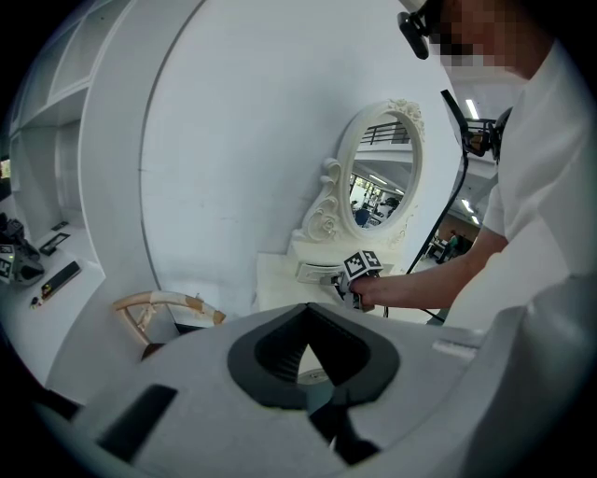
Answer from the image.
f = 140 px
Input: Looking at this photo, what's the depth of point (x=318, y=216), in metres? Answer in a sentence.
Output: The distance from the camera to point (x=318, y=216) is 0.553 metres.
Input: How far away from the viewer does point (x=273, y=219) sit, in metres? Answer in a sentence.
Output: From where the picture was taken, point (x=273, y=219) is about 0.572 metres away.
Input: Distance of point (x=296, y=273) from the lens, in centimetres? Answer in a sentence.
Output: The estimated depth of point (x=296, y=273) from the camera is 51.6 centimetres.
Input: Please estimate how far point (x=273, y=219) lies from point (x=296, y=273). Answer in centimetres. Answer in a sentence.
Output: The estimated distance from point (x=296, y=273) to point (x=273, y=219) is 23.5 centimetres.
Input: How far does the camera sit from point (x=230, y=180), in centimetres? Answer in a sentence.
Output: Point (x=230, y=180) sits 46.3 centimetres from the camera.
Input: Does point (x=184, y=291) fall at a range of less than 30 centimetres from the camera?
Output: no
